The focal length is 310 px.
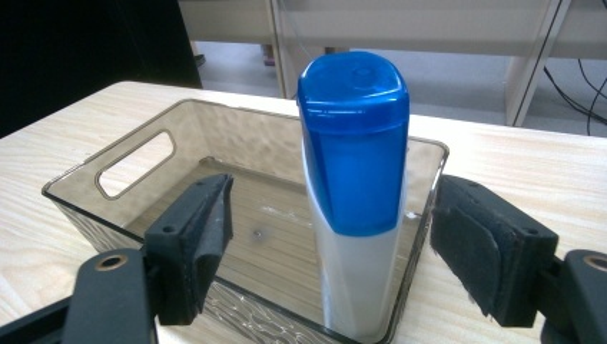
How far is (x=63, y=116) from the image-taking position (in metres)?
0.515

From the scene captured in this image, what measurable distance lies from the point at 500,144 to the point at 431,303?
21.7 cm

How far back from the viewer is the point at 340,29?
1.552m

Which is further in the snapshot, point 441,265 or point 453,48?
point 453,48

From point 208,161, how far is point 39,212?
18.5cm

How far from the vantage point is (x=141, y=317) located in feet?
0.164

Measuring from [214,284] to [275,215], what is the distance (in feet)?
0.441

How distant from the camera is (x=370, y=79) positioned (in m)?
0.091

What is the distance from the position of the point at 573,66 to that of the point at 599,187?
218.9cm

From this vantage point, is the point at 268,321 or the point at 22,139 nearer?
the point at 268,321

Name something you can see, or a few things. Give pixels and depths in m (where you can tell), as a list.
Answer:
- bin (108, 194)
- blue cap (354, 144): 0.084 m

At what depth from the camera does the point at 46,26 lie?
0.926m

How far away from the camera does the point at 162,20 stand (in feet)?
3.992

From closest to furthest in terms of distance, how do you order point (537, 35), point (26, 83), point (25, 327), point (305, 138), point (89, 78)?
point (25, 327) → point (305, 138) → point (26, 83) → point (89, 78) → point (537, 35)

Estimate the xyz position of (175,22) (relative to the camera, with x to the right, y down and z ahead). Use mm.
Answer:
(-509, -597, 1234)

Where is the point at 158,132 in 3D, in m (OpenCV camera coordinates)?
(-0.144, -0.039, 0.308)

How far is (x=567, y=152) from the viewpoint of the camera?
318 mm

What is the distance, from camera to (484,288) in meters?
0.077
